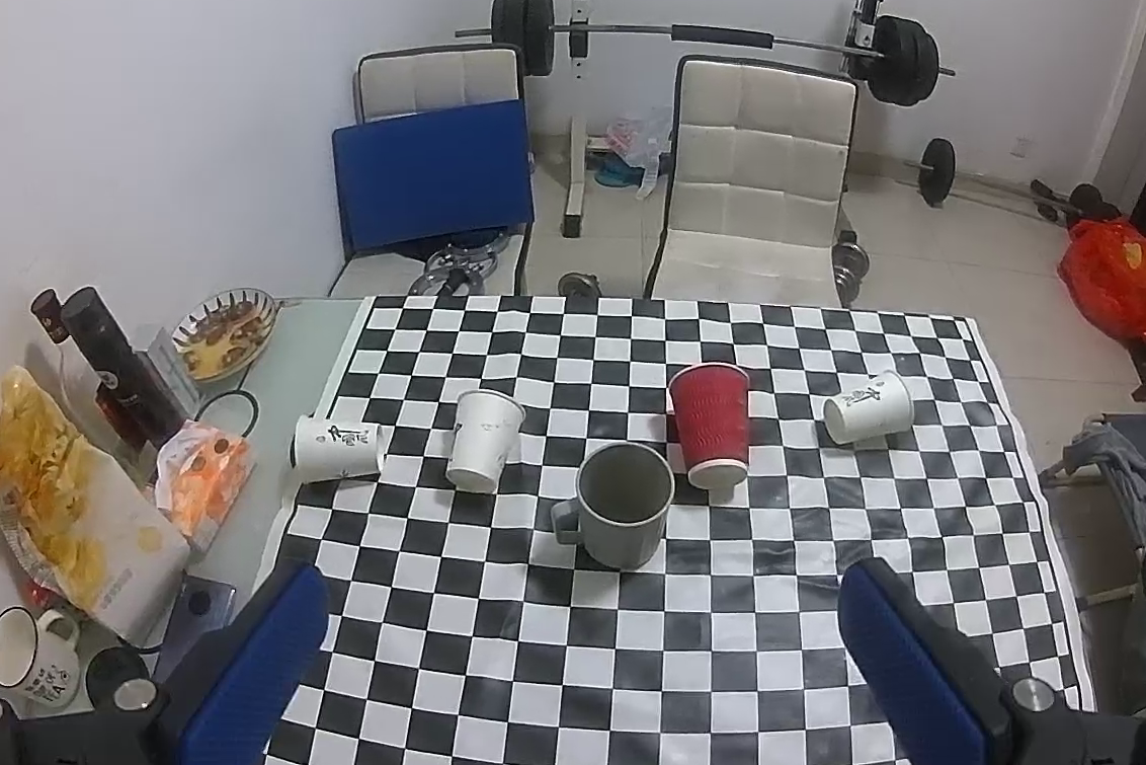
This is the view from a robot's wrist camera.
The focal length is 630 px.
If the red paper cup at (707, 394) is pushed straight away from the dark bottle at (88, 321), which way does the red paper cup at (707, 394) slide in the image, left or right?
right
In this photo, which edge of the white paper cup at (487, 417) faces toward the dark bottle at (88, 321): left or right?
left
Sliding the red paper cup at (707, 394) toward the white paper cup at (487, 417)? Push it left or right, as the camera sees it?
left
